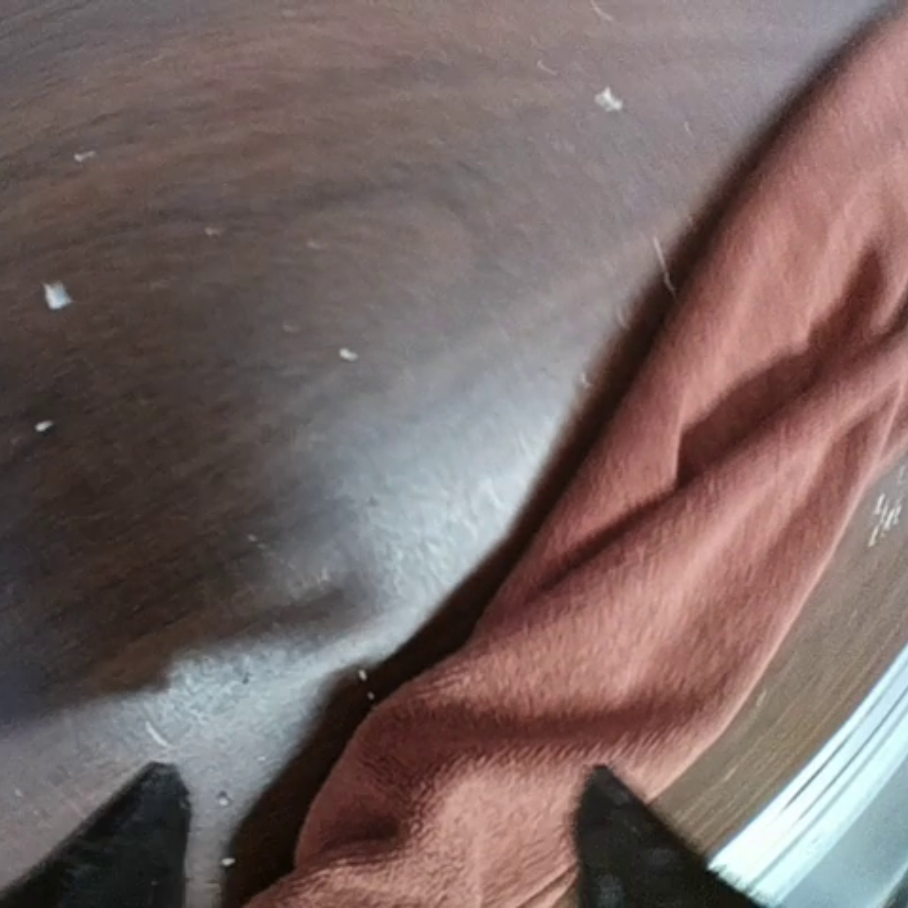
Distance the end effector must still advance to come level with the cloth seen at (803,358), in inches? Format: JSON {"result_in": 3.5}
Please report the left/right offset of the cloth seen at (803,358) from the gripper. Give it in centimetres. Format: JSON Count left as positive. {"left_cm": -12.1}
